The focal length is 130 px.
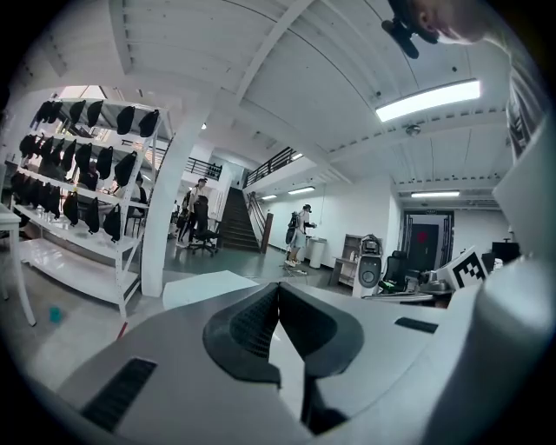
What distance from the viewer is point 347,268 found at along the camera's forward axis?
2.846 metres

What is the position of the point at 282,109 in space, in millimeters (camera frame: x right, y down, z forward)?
(87, -1734, 1695)

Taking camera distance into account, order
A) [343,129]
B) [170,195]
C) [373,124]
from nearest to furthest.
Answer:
[170,195] → [373,124] → [343,129]

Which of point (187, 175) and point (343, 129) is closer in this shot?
point (343, 129)

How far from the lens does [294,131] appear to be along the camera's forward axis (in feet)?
6.847

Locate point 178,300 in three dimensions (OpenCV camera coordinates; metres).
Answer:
(-0.463, 0.376, 0.477)

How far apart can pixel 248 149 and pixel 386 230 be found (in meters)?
8.039

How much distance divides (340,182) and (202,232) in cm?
379.8

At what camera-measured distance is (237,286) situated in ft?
2.653

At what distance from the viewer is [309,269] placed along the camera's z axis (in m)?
2.999

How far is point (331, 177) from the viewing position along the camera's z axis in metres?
3.603

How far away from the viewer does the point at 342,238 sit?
3.244 m

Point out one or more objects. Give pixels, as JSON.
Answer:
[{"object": "shelving rack", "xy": [78, 261]}]

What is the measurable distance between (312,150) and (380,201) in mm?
1972

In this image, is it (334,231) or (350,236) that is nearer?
(350,236)

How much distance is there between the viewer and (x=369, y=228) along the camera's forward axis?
8.945 feet

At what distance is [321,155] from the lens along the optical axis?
97.47 inches

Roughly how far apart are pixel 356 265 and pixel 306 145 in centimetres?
278.3
